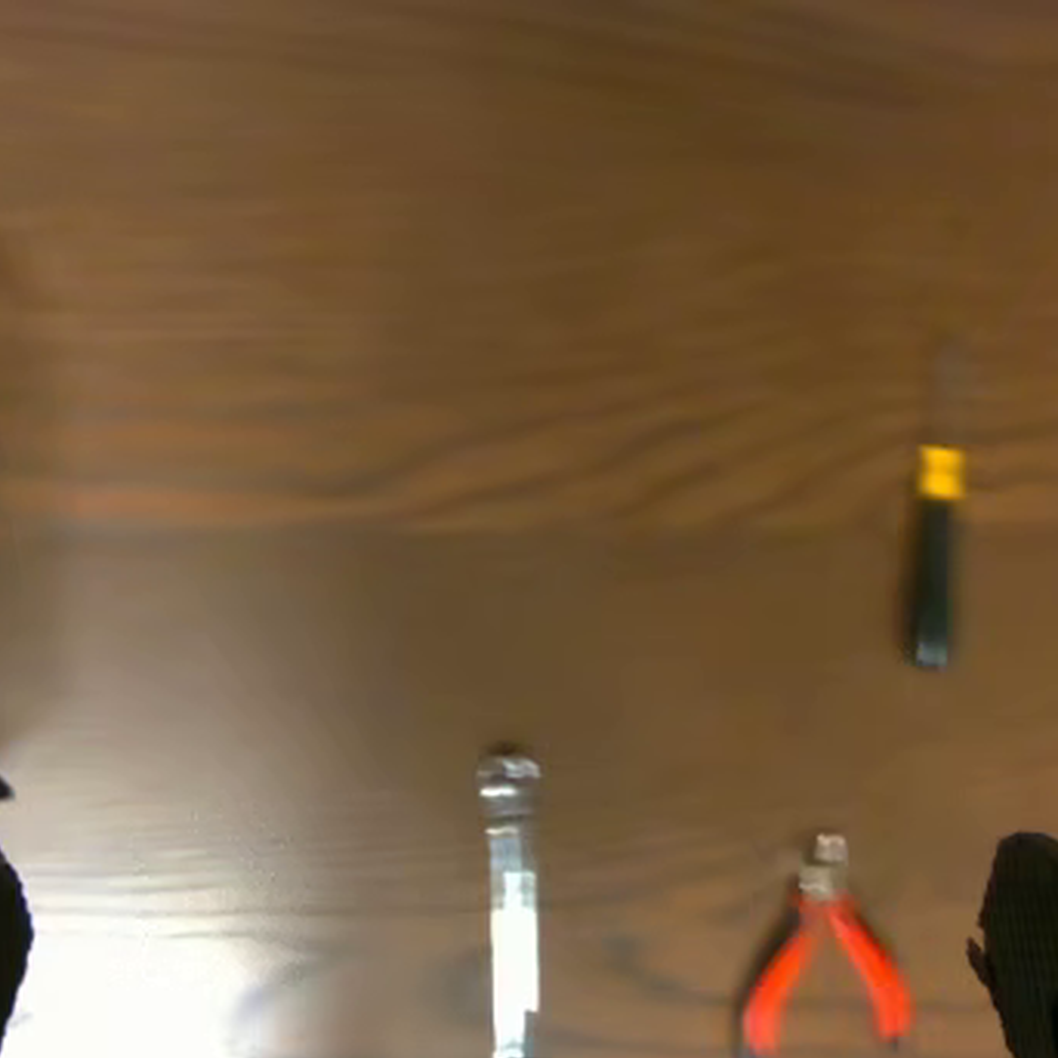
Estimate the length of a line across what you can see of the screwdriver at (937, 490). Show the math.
True span ≈ 14.9 cm
Edge pixels: (924, 667), (949, 344)
Span in pixels = sqrt((949 - 924)^2 + (667 - 344)^2) = 324 px
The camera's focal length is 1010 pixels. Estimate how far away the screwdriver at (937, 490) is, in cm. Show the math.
Depth = focal length * true span / span in pixels = 1010 * 14.9 / 324 = 46.4 cm
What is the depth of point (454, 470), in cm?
42.3
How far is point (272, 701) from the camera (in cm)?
41.4
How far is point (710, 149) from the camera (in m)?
0.438
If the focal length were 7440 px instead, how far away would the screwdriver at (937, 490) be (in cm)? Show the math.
Depth = focal length * true span / span in pixels = 7440 * 14.9 / 324 = 342.1 cm
